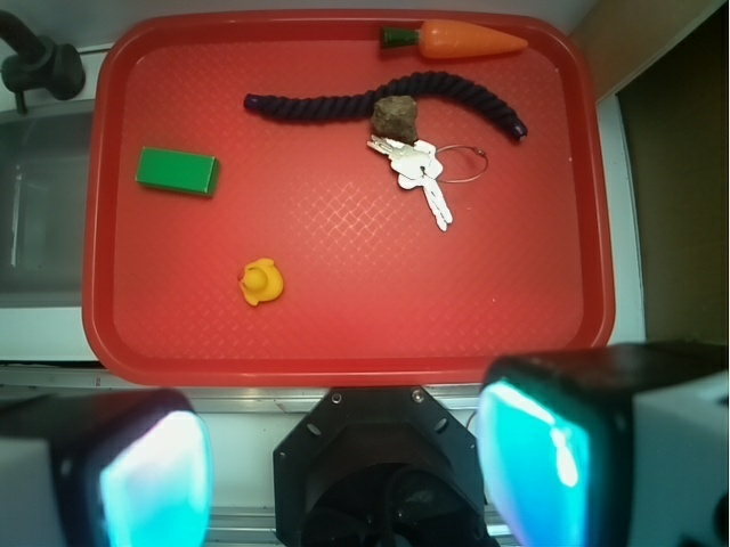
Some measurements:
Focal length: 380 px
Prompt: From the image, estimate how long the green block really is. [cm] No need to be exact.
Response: about 6 centimetres

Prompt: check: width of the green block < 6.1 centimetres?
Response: yes

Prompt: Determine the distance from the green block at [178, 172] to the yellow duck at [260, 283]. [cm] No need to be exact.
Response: about 11 centimetres

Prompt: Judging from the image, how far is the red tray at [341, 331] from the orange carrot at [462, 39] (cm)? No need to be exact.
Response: about 25 centimetres

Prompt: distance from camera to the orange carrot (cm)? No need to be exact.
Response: about 29 centimetres

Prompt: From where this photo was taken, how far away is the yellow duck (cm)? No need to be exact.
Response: about 26 centimetres

